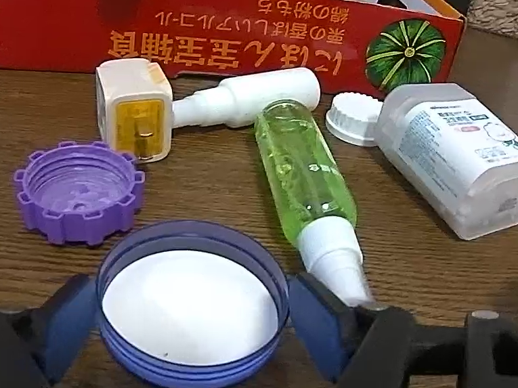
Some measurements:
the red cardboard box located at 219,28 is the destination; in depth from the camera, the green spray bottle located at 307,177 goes farther
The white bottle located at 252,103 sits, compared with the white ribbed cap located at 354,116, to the left in the photo.
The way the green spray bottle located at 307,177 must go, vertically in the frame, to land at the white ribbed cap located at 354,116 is up.
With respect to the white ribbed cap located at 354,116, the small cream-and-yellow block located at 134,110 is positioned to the left in the frame.
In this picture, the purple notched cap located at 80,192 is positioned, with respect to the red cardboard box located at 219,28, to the left.
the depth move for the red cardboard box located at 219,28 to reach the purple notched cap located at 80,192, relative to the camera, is closer
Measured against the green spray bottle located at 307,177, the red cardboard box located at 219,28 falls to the left in the image.
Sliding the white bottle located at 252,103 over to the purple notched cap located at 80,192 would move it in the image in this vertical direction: down.
